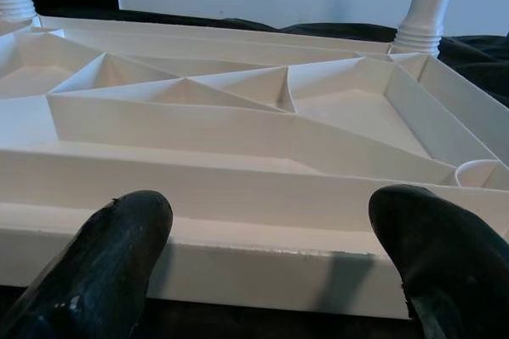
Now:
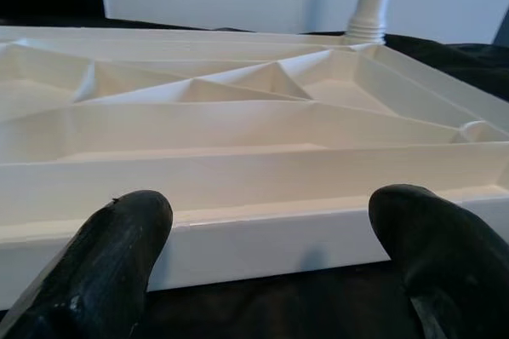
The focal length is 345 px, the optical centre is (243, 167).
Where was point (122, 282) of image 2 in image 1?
on the gripper
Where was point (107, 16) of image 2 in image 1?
[120, 8]
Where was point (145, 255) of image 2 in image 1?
on the gripper
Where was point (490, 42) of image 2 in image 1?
[503, 33]
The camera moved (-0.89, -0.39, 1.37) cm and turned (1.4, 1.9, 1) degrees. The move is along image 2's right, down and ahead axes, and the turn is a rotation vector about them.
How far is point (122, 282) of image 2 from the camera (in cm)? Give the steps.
Same point in image 1: it moves with the camera, so can't triangulate
Depth ~ 6.7 cm
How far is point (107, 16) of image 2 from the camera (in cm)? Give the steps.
Same point in image 1: (120, 8)
Lens distortion: small
Corrected for the turn = (120, 8) rotated by (-1.4, -1.9, -1) degrees = (106, 18)
Parallax in y = 18 - 16 = 2 px, too small to triangulate
Depth ~ 60.8 cm
